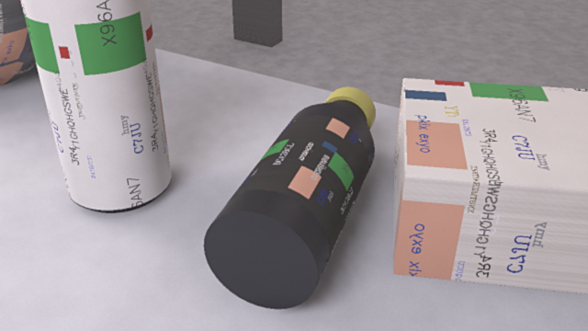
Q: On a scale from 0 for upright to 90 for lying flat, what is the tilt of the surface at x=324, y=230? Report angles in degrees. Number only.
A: 25
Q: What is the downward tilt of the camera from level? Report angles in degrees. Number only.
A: 32
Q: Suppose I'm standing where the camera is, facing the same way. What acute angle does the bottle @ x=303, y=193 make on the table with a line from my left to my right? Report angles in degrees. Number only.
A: 71
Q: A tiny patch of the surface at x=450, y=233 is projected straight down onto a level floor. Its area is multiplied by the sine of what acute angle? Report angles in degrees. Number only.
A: 0
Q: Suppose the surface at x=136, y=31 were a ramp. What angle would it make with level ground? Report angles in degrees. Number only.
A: 90
